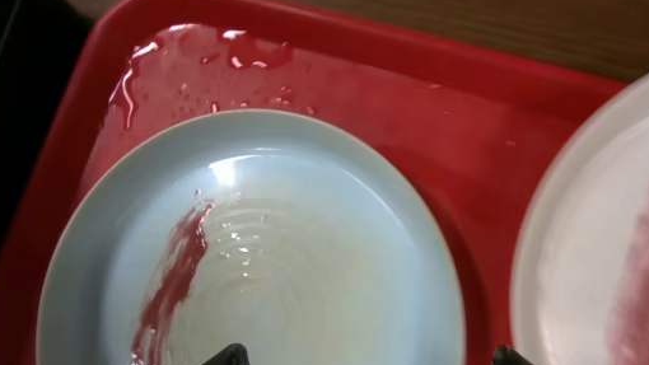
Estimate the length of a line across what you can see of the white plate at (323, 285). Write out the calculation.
Real size: about 18.3 cm
Edge pixels: (47, 276), (454, 276)
Apparent size = 454 - 47 = 407 px
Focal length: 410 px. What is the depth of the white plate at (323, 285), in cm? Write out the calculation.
Depth = focal length * real size / apparent size = 410 * 18.3 / 407 = 18.4 cm
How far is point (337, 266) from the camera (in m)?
0.183
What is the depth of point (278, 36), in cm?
20.2
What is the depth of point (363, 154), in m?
0.180
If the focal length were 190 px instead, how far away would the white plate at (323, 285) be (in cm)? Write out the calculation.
Depth = focal length * real size / apparent size = 190 * 18.3 / 407 = 8.5 cm
